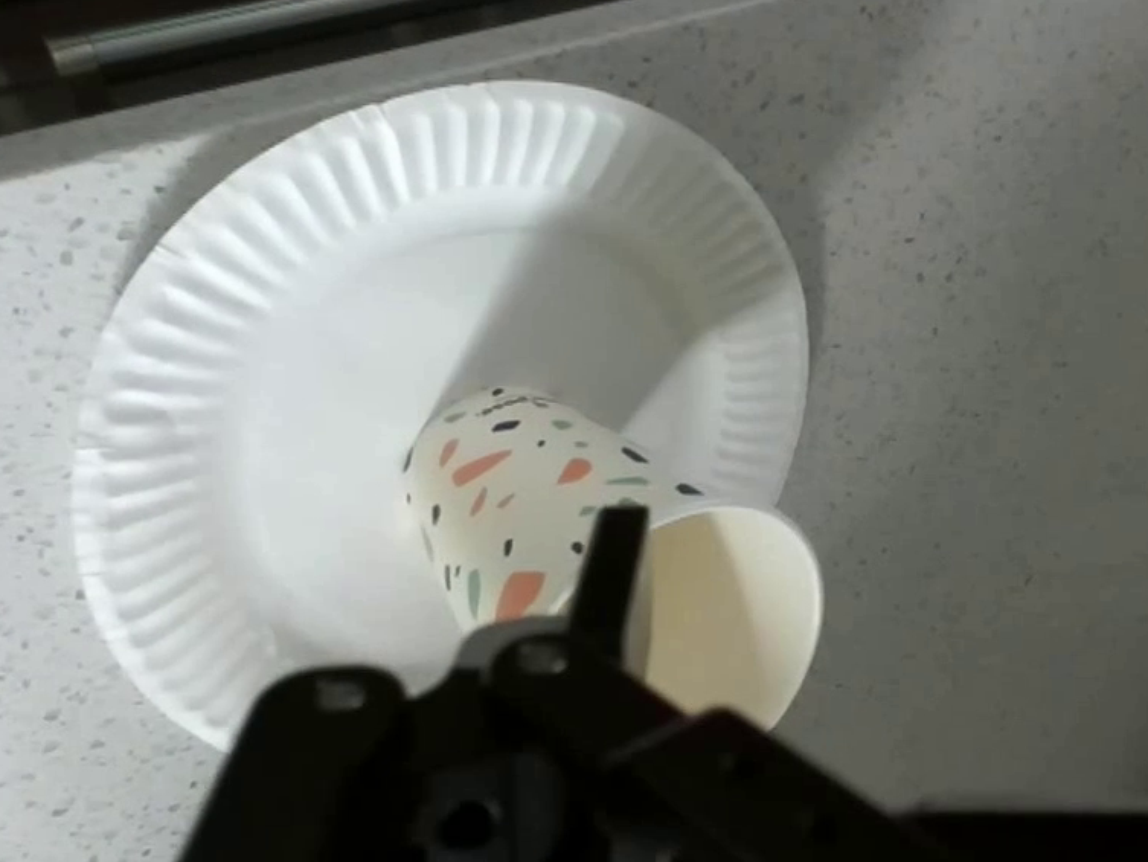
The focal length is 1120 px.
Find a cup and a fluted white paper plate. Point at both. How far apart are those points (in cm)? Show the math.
Cup: at (516, 466), depth ≈ 28.9 cm
Fluted white paper plate: at (494, 234), depth ≈ 31.4 cm
Difference across the image ≈ 6.5 cm
Depth difference = 31.4 − 28.9 = 2.5 cm
Distance = √(difference across the image² + depth difference²) = √(6.5² + 2.5²) = 7.0 cm
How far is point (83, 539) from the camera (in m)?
0.27
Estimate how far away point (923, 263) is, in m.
0.42
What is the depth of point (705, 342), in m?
0.37
